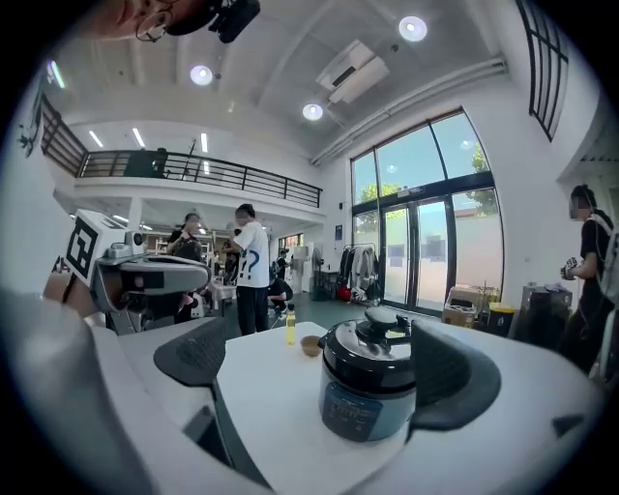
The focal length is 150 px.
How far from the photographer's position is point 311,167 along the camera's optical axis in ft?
21.098

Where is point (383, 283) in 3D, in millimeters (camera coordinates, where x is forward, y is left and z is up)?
(4158, -2169, -987)

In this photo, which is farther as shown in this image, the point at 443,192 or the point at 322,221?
the point at 322,221

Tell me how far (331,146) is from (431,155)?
368.7 centimetres

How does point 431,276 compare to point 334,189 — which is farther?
point 334,189

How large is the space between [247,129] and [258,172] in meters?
1.878

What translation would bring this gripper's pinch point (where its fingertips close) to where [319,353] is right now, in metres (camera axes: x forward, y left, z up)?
(0.561, -0.044, -0.475)

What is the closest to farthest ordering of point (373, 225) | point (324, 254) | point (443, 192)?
point (443, 192) → point (373, 225) → point (324, 254)

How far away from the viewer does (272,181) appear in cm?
530.0

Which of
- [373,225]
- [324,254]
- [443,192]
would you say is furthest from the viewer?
[324,254]

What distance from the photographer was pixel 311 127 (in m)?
5.175

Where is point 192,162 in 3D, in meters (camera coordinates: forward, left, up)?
(3.646, 4.009, 2.979)

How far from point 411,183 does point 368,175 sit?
69.44 inches

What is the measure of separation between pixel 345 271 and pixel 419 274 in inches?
85.85

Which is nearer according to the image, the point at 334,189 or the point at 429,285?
the point at 429,285

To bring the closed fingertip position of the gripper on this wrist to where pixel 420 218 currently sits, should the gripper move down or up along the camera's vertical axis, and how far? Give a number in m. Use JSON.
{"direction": "up", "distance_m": 0.946}

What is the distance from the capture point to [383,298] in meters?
4.040

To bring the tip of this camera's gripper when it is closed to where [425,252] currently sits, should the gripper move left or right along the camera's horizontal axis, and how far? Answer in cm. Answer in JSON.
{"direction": "right", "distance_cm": 297.3}

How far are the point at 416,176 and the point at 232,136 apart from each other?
21.434 ft

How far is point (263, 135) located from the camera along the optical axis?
15.730 ft

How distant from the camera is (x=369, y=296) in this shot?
3966 mm

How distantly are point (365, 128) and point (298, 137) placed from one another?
2.976m

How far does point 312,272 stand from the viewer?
552.0 cm

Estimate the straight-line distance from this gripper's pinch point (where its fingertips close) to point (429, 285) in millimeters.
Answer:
4319

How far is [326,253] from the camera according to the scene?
6079 mm

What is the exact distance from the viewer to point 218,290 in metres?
1.988

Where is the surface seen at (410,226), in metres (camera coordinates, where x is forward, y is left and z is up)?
(3.670, -2.784, 0.704)
